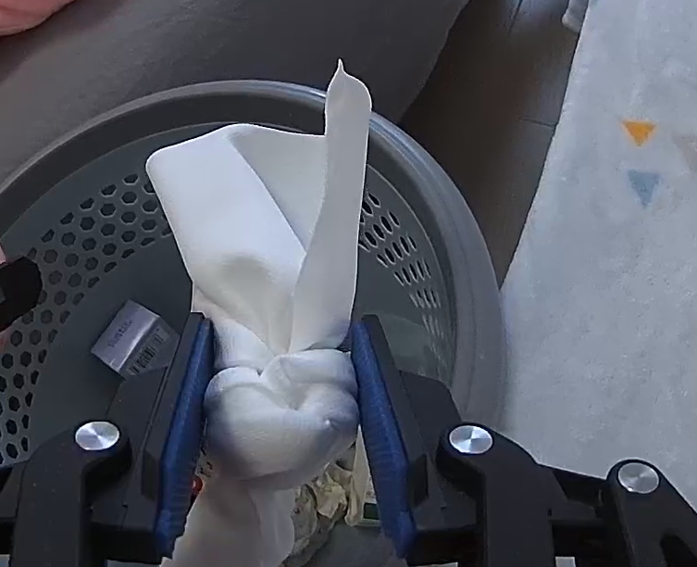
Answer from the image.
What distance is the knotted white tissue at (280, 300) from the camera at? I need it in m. 0.121 m
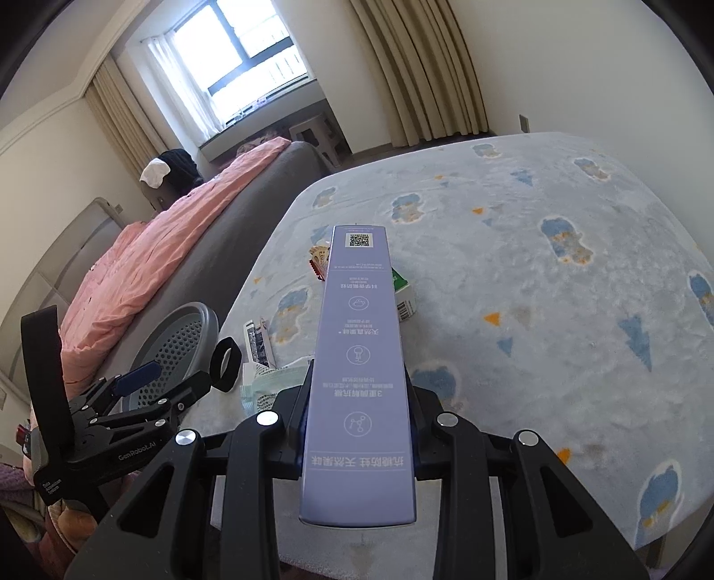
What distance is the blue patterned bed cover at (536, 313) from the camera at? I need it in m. 0.204 m
